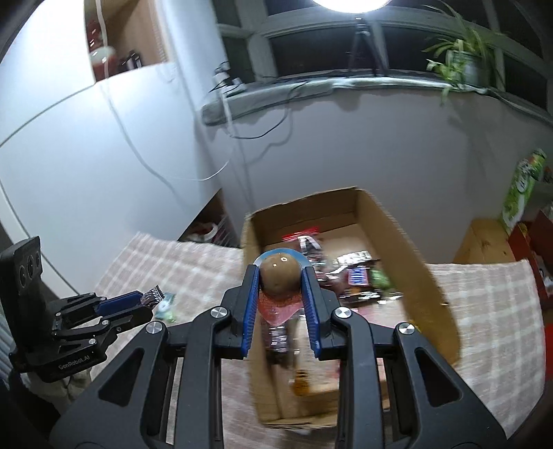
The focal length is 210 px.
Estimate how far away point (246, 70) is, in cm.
102.2
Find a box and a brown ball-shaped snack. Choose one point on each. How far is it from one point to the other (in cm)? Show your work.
Box: pixel (350, 220), depth ≈ 31.1 cm
Brown ball-shaped snack: pixel (279, 270), depth ≈ 11.4 cm
Offset in the image plane ≈ 11.2 cm
Depth offset = 31.1 − 11.4 = 19.7 cm
Straight-line distance = √(offset in the image plane² + depth offset²) = √(11.2² + 19.7²) = 22.7 cm
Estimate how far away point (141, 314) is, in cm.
15.0
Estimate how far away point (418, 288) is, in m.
0.171
